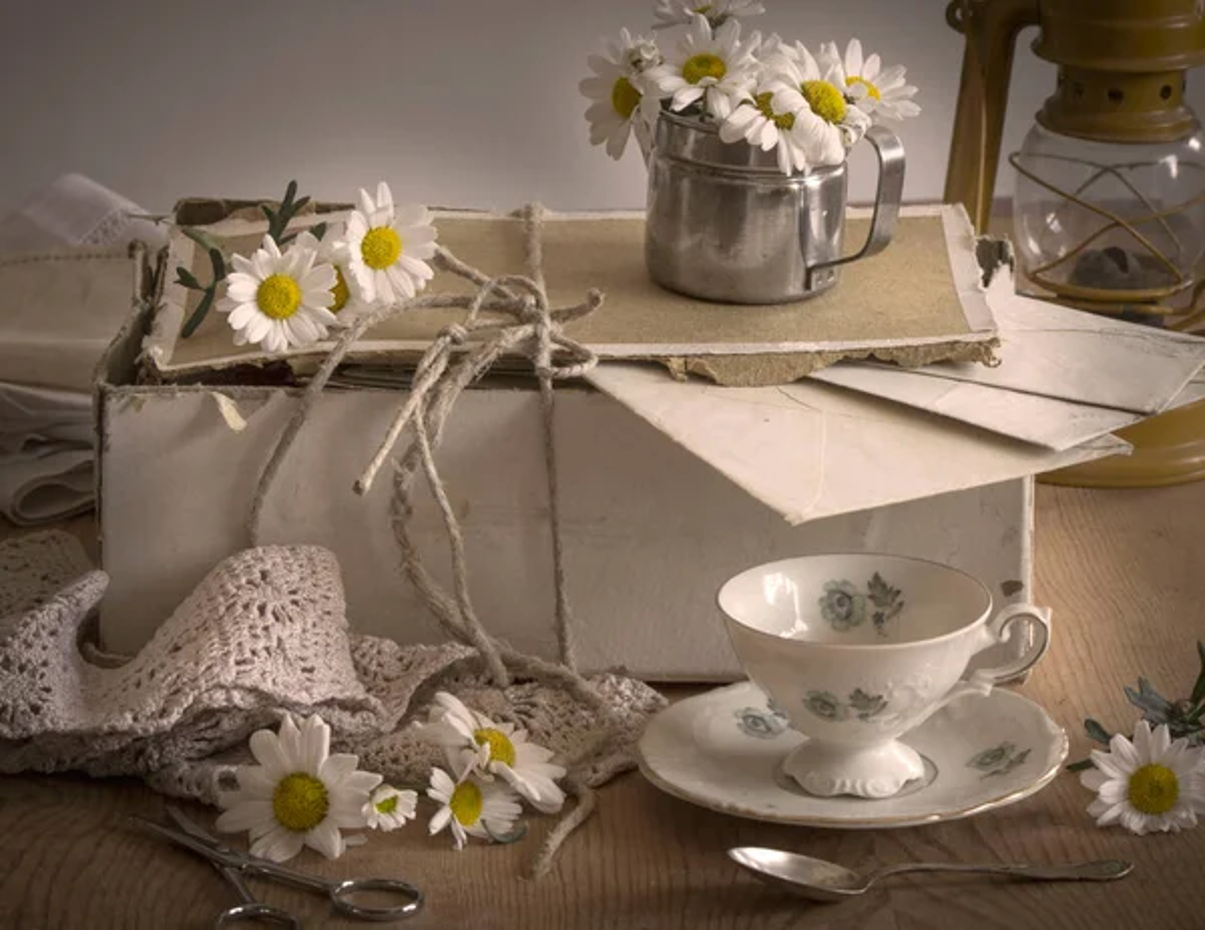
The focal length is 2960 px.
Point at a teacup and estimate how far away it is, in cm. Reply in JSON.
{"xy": [868, 655], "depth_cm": 90.2}
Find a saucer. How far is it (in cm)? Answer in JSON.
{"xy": [758, 742], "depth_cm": 96.6}
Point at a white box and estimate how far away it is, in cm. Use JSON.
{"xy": [501, 505], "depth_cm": 102.8}
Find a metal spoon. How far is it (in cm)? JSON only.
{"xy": [858, 882], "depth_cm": 89.7}
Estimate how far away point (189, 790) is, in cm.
95.0
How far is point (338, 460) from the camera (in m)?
1.02
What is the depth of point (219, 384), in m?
1.03
